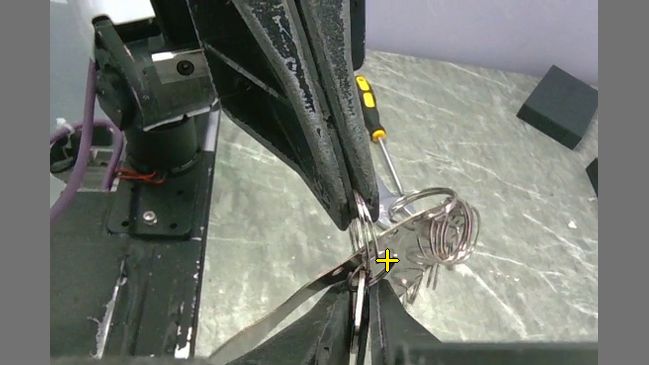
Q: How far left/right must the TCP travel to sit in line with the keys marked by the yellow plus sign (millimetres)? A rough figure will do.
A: right 8 mm
